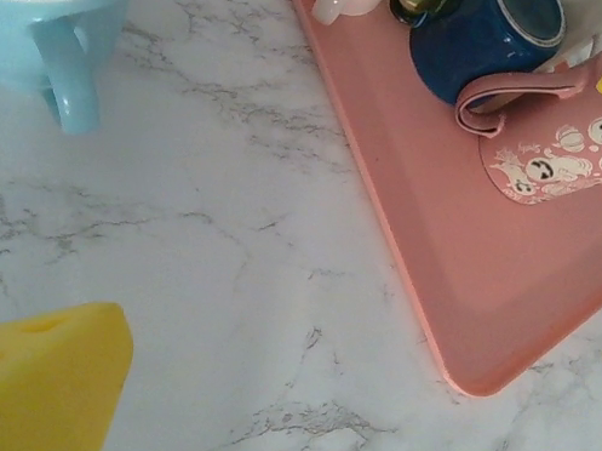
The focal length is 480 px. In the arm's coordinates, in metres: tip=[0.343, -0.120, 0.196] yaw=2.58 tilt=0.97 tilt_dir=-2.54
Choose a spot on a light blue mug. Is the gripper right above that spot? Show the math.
Light blue mug: at (24, 28)
Going straight down, the gripper lands at: (191, 342)
Error right in the image ≈ -0.088 m
Error up in the image ≈ 0.102 m
Image right, in the arm's axes = (cos(yaw), sin(yaw)) = (cos(2.58), sin(2.58)) = (-0.846, 0.533)
Image up, in the arm's axes = (-sin(yaw), cos(yaw)) = (-0.533, -0.846)
Move = error right × image right + error up × image up = -0.088 × (-0.846, 0.533) + 0.102 × (-0.533, -0.846) = (0.020, -0.133) m
New position = tip + move = (0.343, -0.120) + (0.020, -0.133) = (0.363, -0.253) m
Length of the move = √(0.020² + (-0.133)²) = 0.134 m
Lined up (within 0.02 m)? 0.134 ≥ 0.02, so no
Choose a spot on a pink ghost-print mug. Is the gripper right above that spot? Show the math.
Pink ghost-print mug: at (557, 141)
Going straight down, the gripper lands at: (191, 342)
Error right in the image ≈ 0.209 m
Error up in the image ≈ 0.137 m
Image right, in the arm's axes = (cos(yaw), sin(yaw)) = (cos(2.58), sin(2.58)) = (-0.846, 0.533)
Image up, in the arm's axes = (-sin(yaw), cos(yaw)) = (-0.533, -0.846)
Move = error right × image right + error up × image up = 0.209 × (-0.846, 0.533) + 0.137 × (-0.533, -0.846) = (-0.250, -0.005) m
New position = tip + move = (0.343, -0.120) + (-0.250, -0.005) = (0.093, -0.125) m
Length of the move = √((-0.250)² + (-0.005)²) = 0.250 m
Lined up (within 0.02 m)? 0.250 ≥ 0.02, so no
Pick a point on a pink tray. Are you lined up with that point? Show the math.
Pink tray: at (502, 274)
Going straight down, the gripper lands at: (191, 342)
Error right in the image ≈ 0.220 m
Error up in the image ≈ 0.056 m
Image right, in the arm's axes = (cos(yaw), sin(yaw)) = (cos(2.58), sin(2.58)) = (-0.846, 0.533)
Image up, in the arm's axes = (-sin(yaw), cos(yaw)) = (-0.533, -0.846)
Move = error right × image right + error up × image up = 0.220 × (-0.846, 0.533) + 0.056 × (-0.533, -0.846) = (-0.216, 0.070) m
New position = tip + move = (0.343, -0.120) + (-0.216, 0.070) = (0.127, -0.050) m
Length of the move = √((-0.216)² + 0.070²) = 0.227 m
Lined up (within 0.02 m)? 0.227 ≥ 0.02, so no
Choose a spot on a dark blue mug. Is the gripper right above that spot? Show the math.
Dark blue mug: at (504, 26)
Going straight down, the gripper lands at: (191, 342)
Error right in the image ≈ 0.153 m
Error up in the image ≈ 0.200 m
Image right, in the arm's axes = (cos(yaw), sin(yaw)) = (cos(2.58), sin(2.58)) = (-0.846, 0.533)
Image up, in the arm's axes = (-sin(yaw), cos(yaw)) = (-0.533, -0.846)
Move = error right × image right + error up × image up = 0.153 × (-0.846, 0.533) + 0.200 × (-0.533, -0.846) = (-0.236, -0.088) m
New position = tip + move = (0.343, -0.120) + (-0.236, -0.088) = (0.107, -0.208) m
Length of the move = √((-0.236)² + (-0.088)²) = 0.252 m
Lined up (within 0.02 m)? 0.252 ≥ 0.02, so no
